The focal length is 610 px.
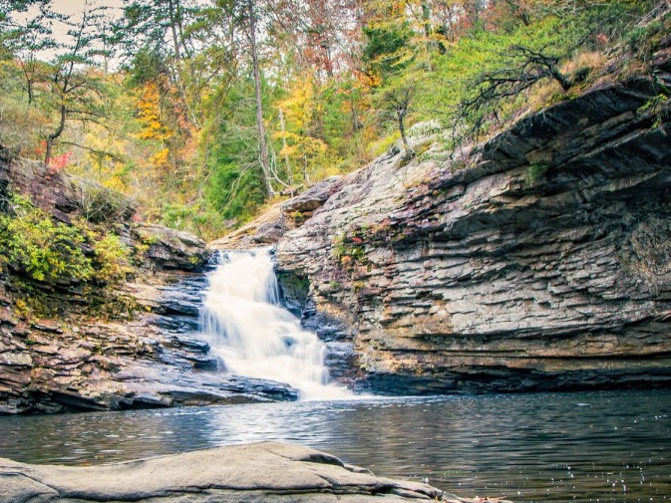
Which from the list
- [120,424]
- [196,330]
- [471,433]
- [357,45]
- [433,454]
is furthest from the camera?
[357,45]

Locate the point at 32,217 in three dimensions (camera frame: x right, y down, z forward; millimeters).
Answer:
(-9634, -1092, 18449)

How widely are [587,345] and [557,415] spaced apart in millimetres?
6319

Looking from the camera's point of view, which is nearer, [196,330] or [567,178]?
[567,178]

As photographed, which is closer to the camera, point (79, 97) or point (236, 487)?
point (236, 487)

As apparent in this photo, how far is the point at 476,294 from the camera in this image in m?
18.5

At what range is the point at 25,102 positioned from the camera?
22.2 meters

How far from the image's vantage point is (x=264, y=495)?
3693 mm

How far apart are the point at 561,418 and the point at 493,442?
3144 millimetres

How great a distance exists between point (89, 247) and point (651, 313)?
54.2ft

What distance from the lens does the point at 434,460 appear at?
7.14 m

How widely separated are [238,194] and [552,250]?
764 inches

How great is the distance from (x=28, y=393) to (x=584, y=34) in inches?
663

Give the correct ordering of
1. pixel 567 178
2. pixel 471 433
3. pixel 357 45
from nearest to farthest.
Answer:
pixel 471 433 → pixel 567 178 → pixel 357 45

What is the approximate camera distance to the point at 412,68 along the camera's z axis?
25264mm

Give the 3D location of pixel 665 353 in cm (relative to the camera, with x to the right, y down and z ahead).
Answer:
(822, 259, 1650)

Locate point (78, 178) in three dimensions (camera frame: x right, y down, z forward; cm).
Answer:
(-933, -265, 2128)

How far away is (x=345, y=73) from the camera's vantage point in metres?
33.0

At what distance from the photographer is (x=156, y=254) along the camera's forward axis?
880 inches

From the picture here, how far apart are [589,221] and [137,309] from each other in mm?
13822

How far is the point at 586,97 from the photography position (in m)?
15.0

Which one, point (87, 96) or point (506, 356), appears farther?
point (87, 96)

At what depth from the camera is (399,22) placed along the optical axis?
92.0 ft
